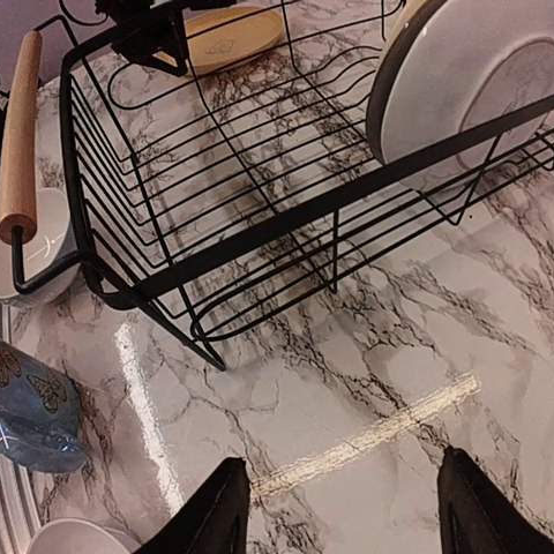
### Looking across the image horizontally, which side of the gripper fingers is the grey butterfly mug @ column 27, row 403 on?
left

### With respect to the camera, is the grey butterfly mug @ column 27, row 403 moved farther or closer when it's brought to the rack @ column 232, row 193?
farther

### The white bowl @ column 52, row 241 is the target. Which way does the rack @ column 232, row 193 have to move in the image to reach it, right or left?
left

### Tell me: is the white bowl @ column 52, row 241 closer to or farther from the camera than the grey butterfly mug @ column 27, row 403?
farther

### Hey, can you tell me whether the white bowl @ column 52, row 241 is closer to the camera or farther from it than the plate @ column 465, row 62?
farther

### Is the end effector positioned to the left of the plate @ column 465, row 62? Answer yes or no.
yes

